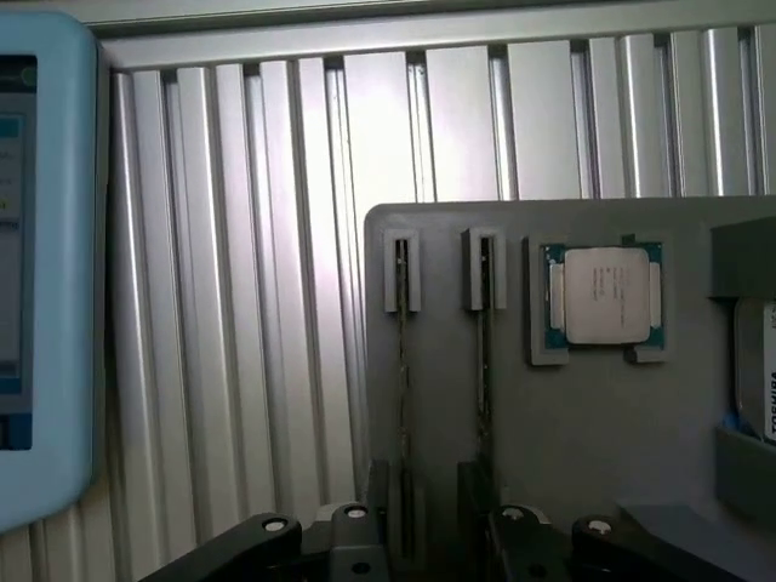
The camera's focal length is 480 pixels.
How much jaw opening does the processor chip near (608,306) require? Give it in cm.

Around 3.8 cm

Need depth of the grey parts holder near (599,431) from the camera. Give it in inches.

Around 8.7 in

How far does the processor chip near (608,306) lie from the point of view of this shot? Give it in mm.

Around 208 mm

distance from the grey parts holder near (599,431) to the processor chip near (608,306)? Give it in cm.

Around 6.0 cm

